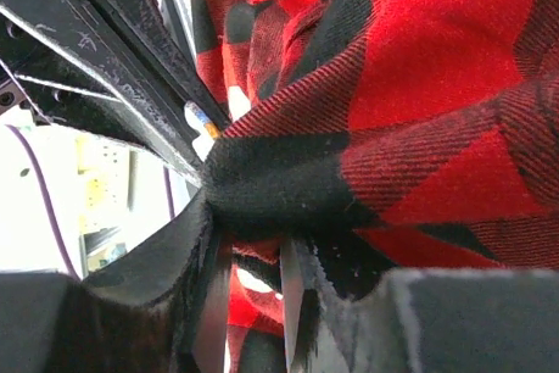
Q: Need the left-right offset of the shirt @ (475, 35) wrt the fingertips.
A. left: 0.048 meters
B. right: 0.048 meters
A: B. right: 0.048 meters
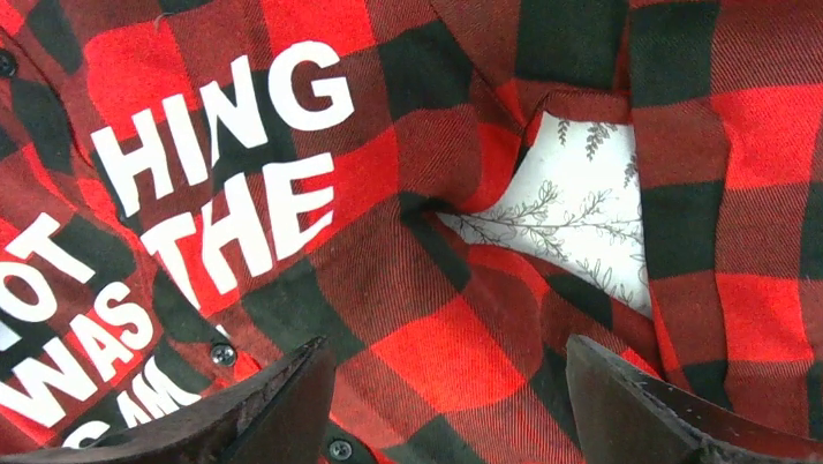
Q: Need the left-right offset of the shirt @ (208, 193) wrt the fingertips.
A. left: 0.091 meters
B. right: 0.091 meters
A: A. left: 0.091 meters
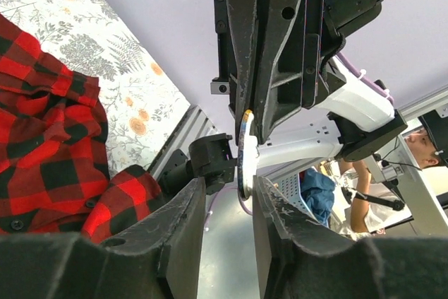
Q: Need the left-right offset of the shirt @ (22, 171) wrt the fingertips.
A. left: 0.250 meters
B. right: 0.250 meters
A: A. left: 0.250 meters
